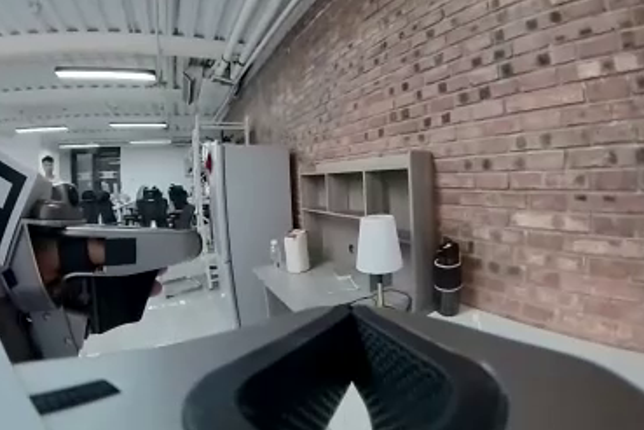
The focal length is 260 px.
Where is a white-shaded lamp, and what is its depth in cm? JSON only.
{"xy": [376, 252], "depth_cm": 82.1}
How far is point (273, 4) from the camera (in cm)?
162.4
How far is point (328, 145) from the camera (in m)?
1.592
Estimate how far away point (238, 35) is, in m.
1.973
